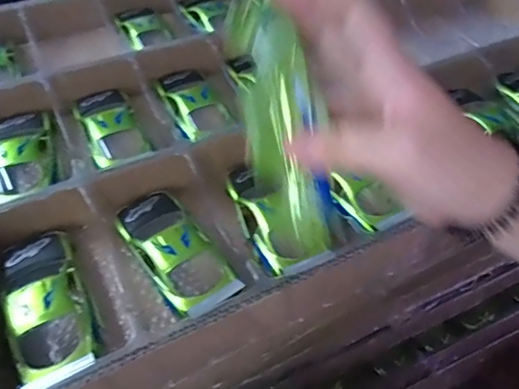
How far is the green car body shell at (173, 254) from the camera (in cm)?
34.4
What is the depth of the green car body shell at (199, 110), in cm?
44.8
